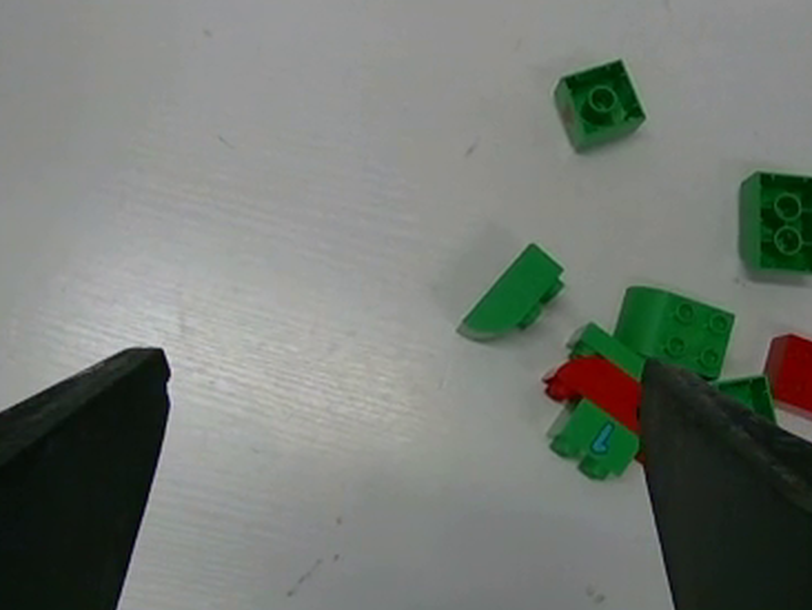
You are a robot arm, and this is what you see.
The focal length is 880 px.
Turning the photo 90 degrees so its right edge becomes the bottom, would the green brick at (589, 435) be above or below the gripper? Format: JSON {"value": "below"}
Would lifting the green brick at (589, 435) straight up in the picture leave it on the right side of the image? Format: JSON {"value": "yes"}
